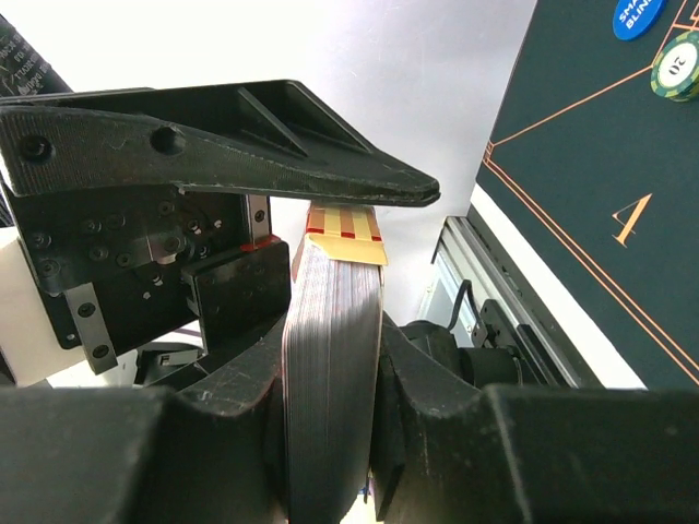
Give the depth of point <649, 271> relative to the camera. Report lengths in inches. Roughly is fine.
12 in.
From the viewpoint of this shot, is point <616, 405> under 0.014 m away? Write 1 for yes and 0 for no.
0
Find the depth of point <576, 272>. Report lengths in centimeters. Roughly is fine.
39 cm.
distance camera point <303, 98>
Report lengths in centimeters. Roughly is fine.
16 cm.
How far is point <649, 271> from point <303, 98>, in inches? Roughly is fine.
11 in.
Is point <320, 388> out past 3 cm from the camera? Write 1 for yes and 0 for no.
1
